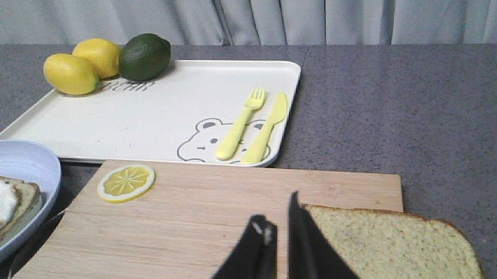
The side of the image the bread at pixel column 417, row 262 must move toward to reach the wooden cutting board at pixel column 117, row 267 is the left.
best vertical move in the frame to get away from the bread at pixel column 417, row 262: up
best vertical move in the frame to get away from the wooden cutting board at pixel column 117, row 267: up
